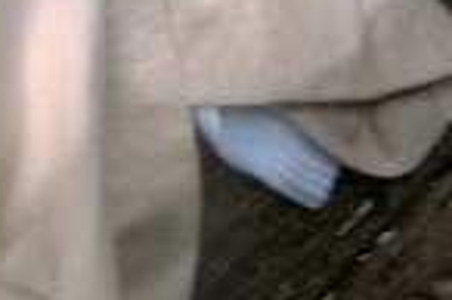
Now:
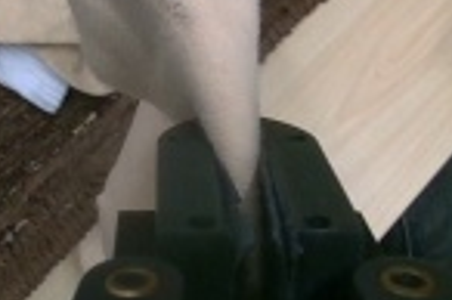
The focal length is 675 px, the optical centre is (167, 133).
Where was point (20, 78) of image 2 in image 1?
[263, 158]
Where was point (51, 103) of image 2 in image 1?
[314, 195]
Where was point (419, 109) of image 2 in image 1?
out of view
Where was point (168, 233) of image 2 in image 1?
on the gripper
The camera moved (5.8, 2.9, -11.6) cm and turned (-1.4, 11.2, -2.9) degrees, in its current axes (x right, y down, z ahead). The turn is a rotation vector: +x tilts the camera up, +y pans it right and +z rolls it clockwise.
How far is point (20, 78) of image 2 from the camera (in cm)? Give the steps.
Match in image 1: (263, 158)
Lens distortion: small
Without the rotation = (263, 158) rotated by (1.4, -11.2, 2.9) degrees = (129, 143)
Disparity in x = 129 - 20 = 109 px
Pixels from centre = 129 - 167 = -38 px
Depth = (focal length × move right - pixels from centre × move ahead) / disparity = (675 × 5.8 - (-38) × (-11.6)) / 109 = (3915 - 440.8) / 109 = 3474.2 / 109 = 31.9 cm
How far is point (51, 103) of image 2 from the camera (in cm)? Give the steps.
Match in image 1: (314, 195)
Lens distortion: small
Without the rotation = (314, 195) rotated by (1.4, -11.2, 2.9) degrees = (177, 181)
Disparity in x = 177 - 51 = 126 px
Pixels from centre = 177 - 167 = 10 px
Depth = (focal length × move right - pixels from centre × move ahead) / disparity = (675 × 5.8 - 10 × (-11.6)) / 126 = (3915 - (-116)) / 126 = 4031 / 126 = 32.0 cm
